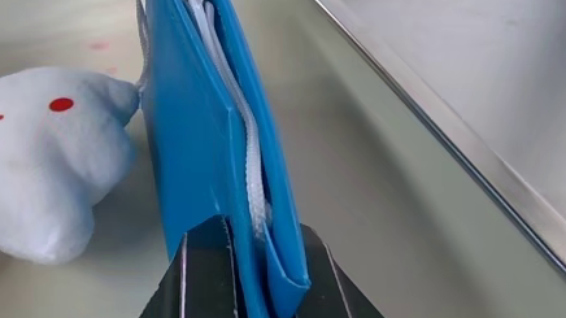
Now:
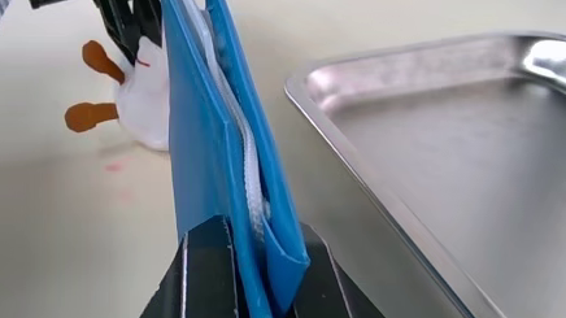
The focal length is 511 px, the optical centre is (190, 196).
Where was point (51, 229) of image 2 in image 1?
hidden
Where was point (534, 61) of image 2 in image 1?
out of view
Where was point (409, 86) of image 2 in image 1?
out of view
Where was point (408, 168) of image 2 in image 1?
[402, 23]
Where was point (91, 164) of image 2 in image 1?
[76, 45]
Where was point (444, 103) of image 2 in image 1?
out of view
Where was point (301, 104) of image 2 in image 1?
out of view
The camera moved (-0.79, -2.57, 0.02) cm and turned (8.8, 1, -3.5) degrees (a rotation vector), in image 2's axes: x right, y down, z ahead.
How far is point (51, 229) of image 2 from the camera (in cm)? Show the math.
Match in image 1: hidden, so can't triangulate
Depth by eye ~ 25.1 cm
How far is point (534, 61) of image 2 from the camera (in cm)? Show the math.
Match in image 1: out of view, so can't triangulate
Depth by eye ~ 33.9 cm
